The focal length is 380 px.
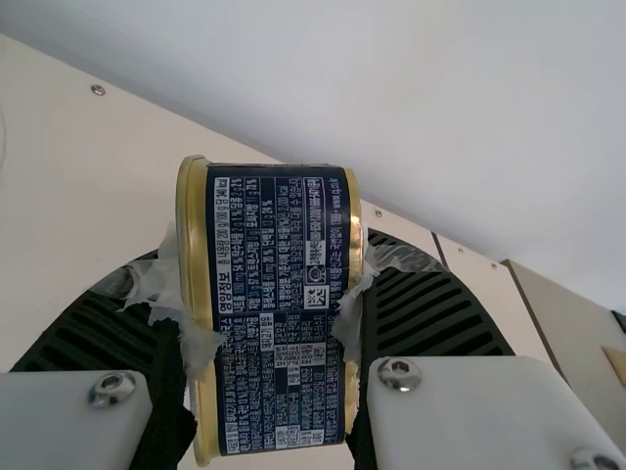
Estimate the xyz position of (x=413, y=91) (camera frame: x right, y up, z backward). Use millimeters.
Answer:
(131, 179, -496)

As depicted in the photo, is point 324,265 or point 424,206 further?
point 424,206

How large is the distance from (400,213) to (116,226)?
0.483 meters

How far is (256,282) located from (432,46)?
1.477ft

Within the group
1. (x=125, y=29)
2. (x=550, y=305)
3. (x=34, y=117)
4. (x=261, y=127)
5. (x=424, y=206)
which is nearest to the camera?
(x=34, y=117)

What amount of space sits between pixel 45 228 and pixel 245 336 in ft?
0.846

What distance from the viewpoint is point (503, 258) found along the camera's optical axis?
855mm

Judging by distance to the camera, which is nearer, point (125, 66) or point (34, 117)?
point (34, 117)

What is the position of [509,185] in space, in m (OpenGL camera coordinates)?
(0.338, 0.075, -0.655)

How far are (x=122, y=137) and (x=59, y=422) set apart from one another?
356mm

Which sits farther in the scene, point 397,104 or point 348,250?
point 397,104

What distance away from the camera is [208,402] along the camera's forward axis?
4.02 inches

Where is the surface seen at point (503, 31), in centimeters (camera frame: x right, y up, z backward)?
(22.5, 23.3, -44.7)

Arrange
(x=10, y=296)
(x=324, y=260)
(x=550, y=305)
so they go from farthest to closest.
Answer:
(x=550, y=305)
(x=10, y=296)
(x=324, y=260)

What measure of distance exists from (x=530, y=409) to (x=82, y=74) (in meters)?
0.440

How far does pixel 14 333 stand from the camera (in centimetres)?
24.1

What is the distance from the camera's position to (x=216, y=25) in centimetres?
39.4

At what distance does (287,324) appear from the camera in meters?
0.102

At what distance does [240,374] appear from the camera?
0.336 feet

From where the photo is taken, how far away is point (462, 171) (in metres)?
0.621

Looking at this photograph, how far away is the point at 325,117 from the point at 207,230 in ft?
1.442

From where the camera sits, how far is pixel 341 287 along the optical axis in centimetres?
10.2

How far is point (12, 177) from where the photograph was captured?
0.929ft
